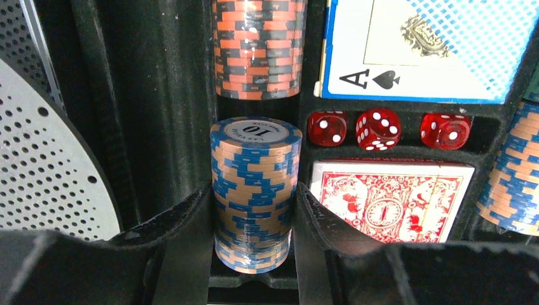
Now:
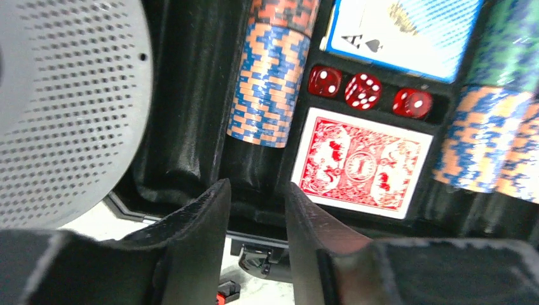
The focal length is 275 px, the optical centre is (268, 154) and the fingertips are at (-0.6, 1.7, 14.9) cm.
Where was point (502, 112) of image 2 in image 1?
out of view
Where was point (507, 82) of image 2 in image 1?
out of view
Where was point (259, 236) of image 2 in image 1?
[280, 304]
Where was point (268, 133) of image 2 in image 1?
[263, 216]
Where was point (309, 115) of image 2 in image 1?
[314, 171]
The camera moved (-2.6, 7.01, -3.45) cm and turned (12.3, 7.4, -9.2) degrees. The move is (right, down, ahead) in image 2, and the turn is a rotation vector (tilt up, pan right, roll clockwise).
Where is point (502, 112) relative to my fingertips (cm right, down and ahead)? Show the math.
Same point in image 1: out of view, so can't triangulate
Depth ≈ 16.8 cm
Right of the camera ≈ 14.5 cm
Down from the camera ≈ -2.6 cm
Offset = (right, down, depth) − fingertips = (14.5, -2.6, 16.8) − (-0.6, 1.7, 14.9) = (15.1, -4.3, 1.9) cm
Between the fingers? no
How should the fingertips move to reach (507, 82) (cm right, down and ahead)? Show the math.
Same point in image 1: out of view, so can't triangulate
Depth ≈ 16.6 cm
Right of the camera ≈ 14.6 cm
Down from the camera ≈ -4.4 cm
Offset = (right, down, depth) − fingertips = (14.6, -4.4, 16.6) − (-0.6, 1.7, 14.9) = (15.2, -6.1, 1.7) cm
Between the fingers? no
